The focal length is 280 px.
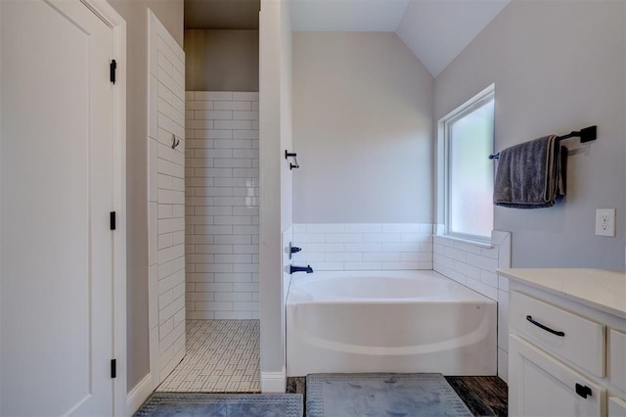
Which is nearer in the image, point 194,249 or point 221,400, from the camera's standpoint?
point 221,400

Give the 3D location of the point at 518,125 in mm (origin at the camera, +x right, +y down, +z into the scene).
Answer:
(1265, -508, 1729)

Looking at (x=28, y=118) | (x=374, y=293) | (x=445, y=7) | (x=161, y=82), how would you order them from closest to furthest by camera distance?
(x=28, y=118) → (x=161, y=82) → (x=445, y=7) → (x=374, y=293)

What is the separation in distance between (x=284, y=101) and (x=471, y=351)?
215 cm

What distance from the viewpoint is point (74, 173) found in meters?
1.17

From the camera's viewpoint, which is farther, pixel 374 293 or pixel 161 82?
pixel 374 293

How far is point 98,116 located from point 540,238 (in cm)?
234

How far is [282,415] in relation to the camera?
59.8 inches

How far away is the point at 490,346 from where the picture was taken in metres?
1.92

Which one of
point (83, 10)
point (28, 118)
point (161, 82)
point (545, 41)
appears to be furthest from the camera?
point (161, 82)

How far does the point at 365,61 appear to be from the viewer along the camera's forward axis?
2811 millimetres

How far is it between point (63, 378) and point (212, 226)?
176 centimetres

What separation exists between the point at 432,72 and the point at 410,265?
193cm

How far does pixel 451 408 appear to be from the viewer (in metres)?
1.58

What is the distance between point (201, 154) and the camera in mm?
2787

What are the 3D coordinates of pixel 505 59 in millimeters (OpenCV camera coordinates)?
(1248, -969, 1827)

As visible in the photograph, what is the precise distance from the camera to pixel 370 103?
9.27 feet

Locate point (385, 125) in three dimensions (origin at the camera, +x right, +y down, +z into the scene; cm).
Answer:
(73, -83, 283)

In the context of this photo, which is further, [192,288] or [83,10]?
[192,288]

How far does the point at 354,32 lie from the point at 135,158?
2.36 metres

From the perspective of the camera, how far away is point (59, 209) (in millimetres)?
1108

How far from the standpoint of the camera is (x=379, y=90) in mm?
2820

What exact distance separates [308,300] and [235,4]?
2533mm
